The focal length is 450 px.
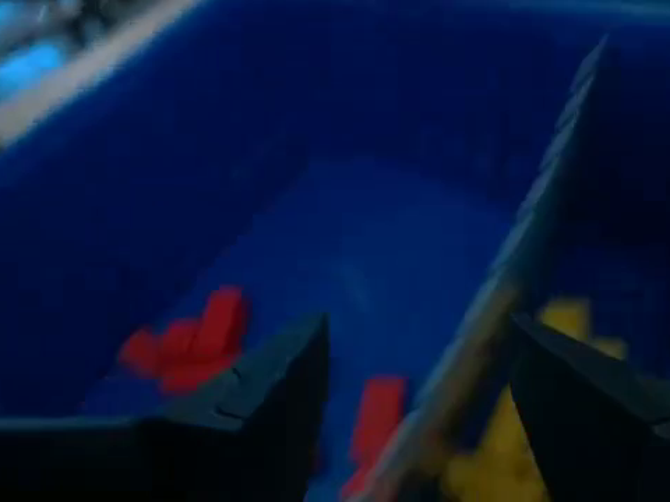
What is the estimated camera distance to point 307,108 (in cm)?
45.5

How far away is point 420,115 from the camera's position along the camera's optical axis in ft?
1.27

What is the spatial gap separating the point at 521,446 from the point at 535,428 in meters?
0.22

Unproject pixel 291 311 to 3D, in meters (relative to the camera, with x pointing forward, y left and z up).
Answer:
(0.422, 0.039, -0.056)

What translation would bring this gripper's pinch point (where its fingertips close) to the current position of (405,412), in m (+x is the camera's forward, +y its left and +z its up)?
(0.231, -0.032, -0.103)

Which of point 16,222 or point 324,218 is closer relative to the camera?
point 16,222

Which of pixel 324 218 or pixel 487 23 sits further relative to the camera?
pixel 324 218

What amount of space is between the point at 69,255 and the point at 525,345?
0.35 meters

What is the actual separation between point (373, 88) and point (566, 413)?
0.36 m

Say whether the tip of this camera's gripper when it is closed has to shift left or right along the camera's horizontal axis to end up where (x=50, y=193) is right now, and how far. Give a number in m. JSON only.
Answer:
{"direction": "left", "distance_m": 0.214}

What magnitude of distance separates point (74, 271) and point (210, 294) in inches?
4.46

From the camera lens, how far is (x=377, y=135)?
441mm

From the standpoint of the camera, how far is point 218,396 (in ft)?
0.22

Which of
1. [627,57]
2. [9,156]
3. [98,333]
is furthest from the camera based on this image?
[98,333]

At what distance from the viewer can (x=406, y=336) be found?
1.223 feet

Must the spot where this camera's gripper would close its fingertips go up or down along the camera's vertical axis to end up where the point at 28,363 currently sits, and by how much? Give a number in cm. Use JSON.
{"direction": "down", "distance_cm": 6.7}

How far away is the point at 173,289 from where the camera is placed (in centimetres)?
43.6

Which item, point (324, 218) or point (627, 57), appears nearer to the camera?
point (627, 57)

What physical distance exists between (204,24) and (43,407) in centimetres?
33.4

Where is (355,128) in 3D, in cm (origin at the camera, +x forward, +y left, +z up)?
(45.2, -2.1, 12.2)

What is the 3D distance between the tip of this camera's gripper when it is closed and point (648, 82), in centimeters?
24.4

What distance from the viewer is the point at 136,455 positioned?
3.8cm

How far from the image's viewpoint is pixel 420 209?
0.44 m

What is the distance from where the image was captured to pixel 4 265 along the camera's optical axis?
325mm

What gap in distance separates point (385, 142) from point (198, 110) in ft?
0.56

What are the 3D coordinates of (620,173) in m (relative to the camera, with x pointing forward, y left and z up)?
(0.297, -0.199, 0.054)

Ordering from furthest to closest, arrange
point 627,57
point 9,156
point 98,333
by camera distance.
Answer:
1. point 98,333
2. point 9,156
3. point 627,57
